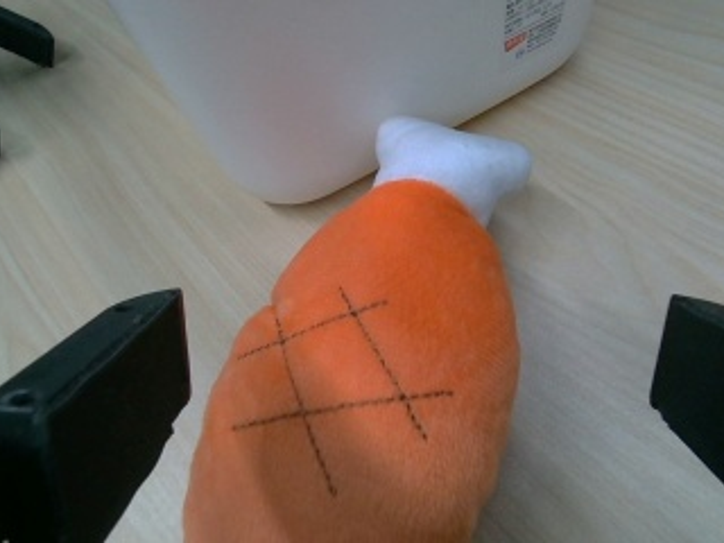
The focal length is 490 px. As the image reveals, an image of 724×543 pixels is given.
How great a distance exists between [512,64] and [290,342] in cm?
13.9

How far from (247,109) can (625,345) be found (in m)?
0.136

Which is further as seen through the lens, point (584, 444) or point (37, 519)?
point (584, 444)

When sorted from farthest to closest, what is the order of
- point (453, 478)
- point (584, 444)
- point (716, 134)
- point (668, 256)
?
point (716, 134)
point (668, 256)
point (584, 444)
point (453, 478)

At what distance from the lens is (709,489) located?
0.124 meters

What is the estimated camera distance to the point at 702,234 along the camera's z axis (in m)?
0.162

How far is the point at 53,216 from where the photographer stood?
23.3 cm

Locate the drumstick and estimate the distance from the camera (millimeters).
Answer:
[378, 363], 105 millimeters

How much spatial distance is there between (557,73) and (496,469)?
0.184m

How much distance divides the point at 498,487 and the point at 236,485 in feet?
0.236

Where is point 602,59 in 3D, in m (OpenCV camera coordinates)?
(0.108, -0.095, 0.218)

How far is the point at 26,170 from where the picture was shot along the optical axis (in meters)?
0.257

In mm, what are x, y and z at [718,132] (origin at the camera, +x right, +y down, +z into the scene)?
(136, -53, 184)

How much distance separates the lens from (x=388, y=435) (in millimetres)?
98

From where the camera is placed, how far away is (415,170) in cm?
14.7

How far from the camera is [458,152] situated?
14.8 cm

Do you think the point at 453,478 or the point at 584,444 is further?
the point at 584,444

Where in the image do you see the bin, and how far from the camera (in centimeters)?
(345, 91), 15.9 centimeters

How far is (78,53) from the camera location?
1.034ft
